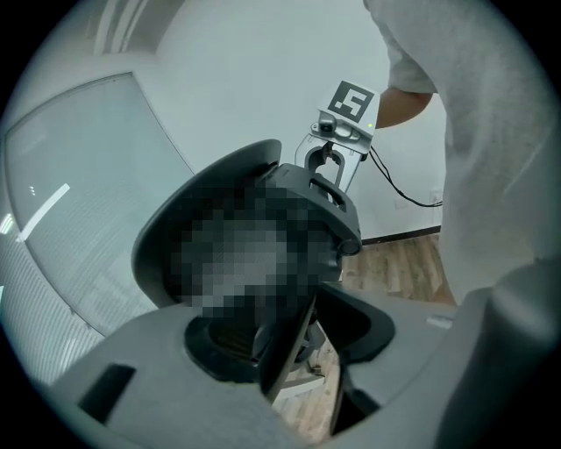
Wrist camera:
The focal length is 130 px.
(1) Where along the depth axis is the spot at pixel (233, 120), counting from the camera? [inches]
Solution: Approx. 27.7 inches
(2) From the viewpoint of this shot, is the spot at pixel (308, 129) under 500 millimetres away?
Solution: Nope
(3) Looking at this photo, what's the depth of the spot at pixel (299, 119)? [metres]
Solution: Approx. 0.612 metres
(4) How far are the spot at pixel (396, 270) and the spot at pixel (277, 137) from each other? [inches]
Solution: Approx. 52.0 inches
